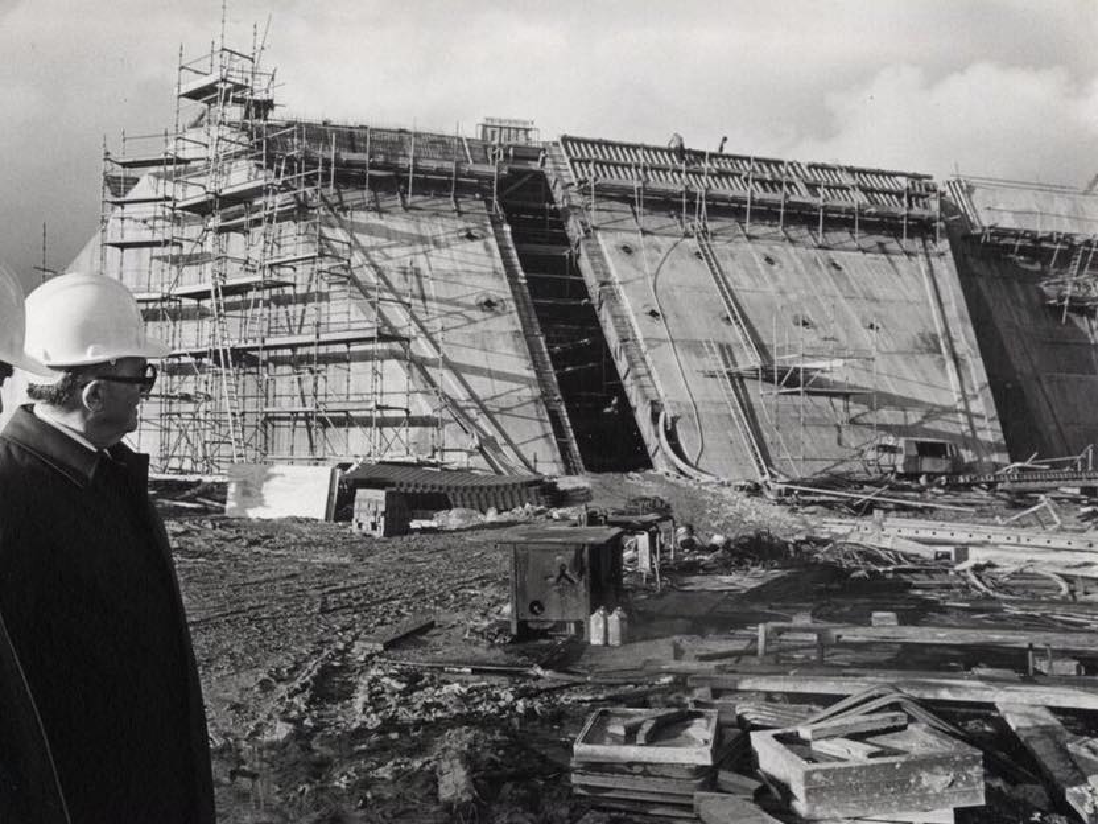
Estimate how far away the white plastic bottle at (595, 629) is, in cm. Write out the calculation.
Edges: (600, 607), (600, 646)
Real size ~ 32.4 cm
Size in the image = 646 - 607 = 39 px
Focal length ~ 1020 px
Distance from the camera = focal length * real size / size in the image = 1020 * 32.4 / 39 = 847.4 cm
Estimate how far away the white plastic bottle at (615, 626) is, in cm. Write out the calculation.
Edges: (615, 607), (617, 646)
Real size ~ 32.9 cm
Size in the image = sqrt((617 - 615)**2 + (646 - 607)**2) = 39 px
Distance from the camera = focal length * real size / size in the image = 1020 * 32.9 / 39 = 860.5 cm
